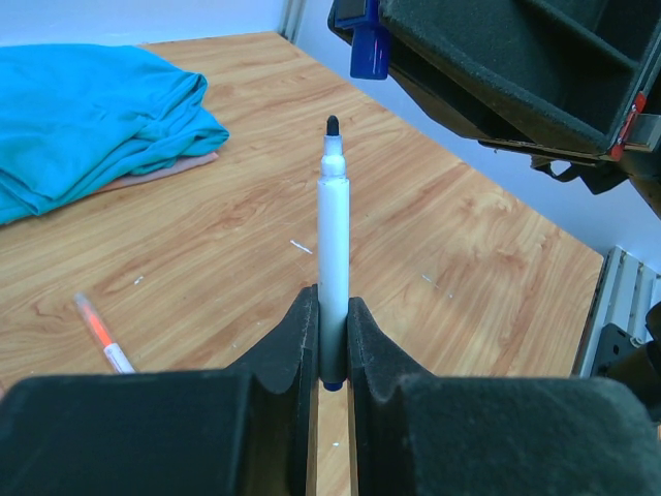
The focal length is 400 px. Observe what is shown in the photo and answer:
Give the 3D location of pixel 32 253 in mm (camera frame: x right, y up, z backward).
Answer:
(-243, -2, -317)

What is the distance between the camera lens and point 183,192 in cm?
41.5

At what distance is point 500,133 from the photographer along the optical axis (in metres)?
0.134

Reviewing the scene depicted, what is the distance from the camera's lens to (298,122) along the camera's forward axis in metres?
0.580

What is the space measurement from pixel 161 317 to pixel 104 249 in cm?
8.3

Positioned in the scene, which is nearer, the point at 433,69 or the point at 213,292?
the point at 433,69

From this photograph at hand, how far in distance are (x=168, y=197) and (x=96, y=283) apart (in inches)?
4.68

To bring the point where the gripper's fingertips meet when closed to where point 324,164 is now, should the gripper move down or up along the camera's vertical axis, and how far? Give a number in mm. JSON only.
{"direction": "up", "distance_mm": 41}

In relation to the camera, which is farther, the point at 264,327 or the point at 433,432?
the point at 264,327

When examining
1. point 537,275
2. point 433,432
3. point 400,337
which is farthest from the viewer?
point 537,275

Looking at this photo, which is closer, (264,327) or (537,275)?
(264,327)

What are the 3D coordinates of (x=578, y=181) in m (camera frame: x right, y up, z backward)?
(0.382, 0.111, -0.630)

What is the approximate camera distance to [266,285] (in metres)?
0.372

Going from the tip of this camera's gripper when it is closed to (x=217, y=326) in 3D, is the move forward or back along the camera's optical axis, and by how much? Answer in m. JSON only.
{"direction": "forward", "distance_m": 0.179}

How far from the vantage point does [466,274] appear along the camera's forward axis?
475 mm

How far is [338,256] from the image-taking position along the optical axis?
114 mm

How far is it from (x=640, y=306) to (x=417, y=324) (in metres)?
0.373

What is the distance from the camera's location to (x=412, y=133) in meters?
0.673

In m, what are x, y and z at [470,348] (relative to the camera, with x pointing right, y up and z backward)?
(0.133, -0.097, -0.400)

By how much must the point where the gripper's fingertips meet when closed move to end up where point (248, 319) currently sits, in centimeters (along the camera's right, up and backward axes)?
(-7.4, -3.9, -19.3)

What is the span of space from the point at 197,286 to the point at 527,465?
345 mm

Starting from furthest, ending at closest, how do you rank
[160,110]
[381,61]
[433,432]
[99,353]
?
[160,110]
[99,353]
[381,61]
[433,432]

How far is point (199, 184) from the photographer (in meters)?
0.431

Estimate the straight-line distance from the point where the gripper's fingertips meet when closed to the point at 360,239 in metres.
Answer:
0.310

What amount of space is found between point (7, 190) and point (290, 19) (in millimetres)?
657

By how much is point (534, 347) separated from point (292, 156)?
36.1 cm

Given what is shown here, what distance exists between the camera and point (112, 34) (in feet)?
1.835
